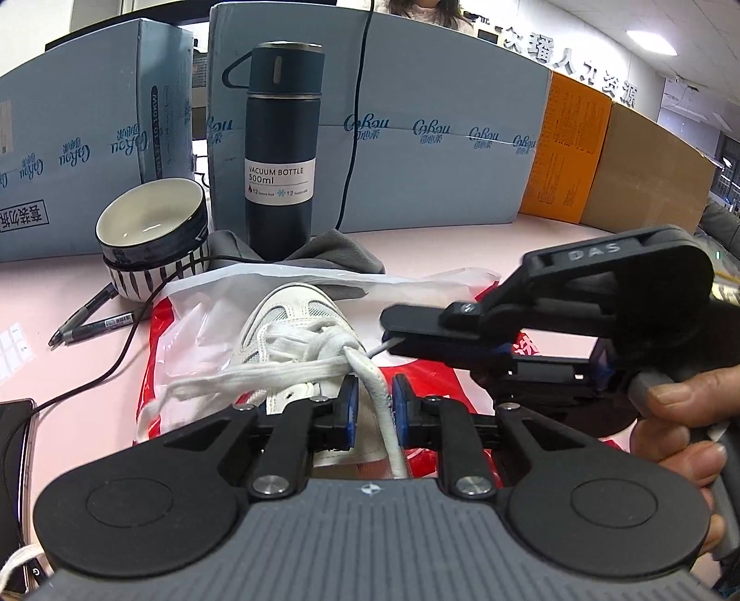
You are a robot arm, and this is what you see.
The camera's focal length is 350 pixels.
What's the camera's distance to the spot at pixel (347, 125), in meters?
0.352
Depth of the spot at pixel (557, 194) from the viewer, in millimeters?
596
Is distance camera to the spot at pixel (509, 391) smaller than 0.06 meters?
No
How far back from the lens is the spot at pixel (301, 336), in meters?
0.186
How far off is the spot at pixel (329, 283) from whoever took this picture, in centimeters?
28.1
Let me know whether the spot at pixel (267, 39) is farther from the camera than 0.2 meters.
Yes
